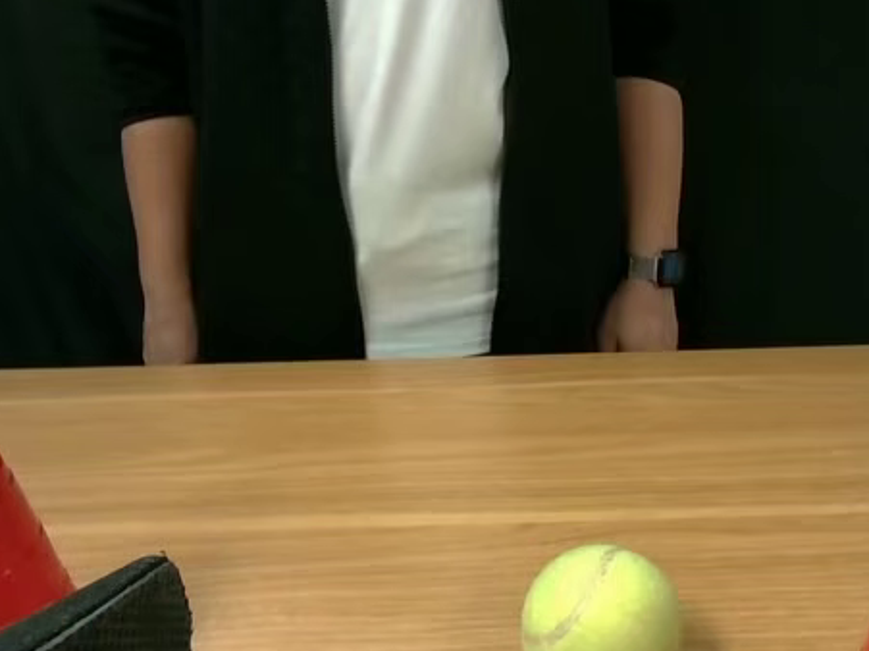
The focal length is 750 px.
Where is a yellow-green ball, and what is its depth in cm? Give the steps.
Pixel: (602, 630)
Endpoints: (521, 629), (683, 629)
Apparent size = 683 - 521 = 162 px
Actual size ≈ 6.4 cm
Depth = focal length × actual size / apparent size = 750 × 6.4 / 162 = 29.6 cm
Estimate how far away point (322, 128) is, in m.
0.633
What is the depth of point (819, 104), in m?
0.848
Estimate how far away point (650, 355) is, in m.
0.639
